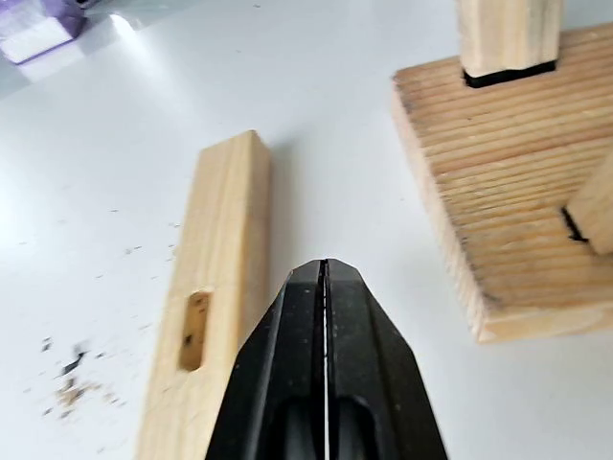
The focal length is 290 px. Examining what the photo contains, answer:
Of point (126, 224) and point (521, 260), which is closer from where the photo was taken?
point (521, 260)

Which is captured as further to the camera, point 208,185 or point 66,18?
point 66,18

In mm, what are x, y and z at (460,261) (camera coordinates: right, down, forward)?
(50, 4, 102)

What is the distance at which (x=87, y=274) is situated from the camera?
15.3cm

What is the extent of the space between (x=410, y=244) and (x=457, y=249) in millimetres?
22

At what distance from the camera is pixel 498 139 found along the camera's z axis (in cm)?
12.2

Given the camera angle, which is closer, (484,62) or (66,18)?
(484,62)

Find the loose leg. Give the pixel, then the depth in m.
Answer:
(215, 287), 0.114 m

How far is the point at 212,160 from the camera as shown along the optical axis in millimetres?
155

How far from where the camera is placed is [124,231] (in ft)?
0.54

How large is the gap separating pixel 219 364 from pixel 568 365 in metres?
0.11

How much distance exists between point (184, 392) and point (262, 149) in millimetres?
123

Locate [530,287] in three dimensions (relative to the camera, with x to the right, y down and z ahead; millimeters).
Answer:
(65, 12, 89)

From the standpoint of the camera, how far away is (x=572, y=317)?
86mm

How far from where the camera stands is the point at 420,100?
5.60 inches

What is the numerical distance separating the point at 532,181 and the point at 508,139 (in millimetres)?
23

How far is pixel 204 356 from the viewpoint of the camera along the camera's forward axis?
0.10 meters

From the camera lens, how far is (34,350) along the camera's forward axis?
0.438 ft
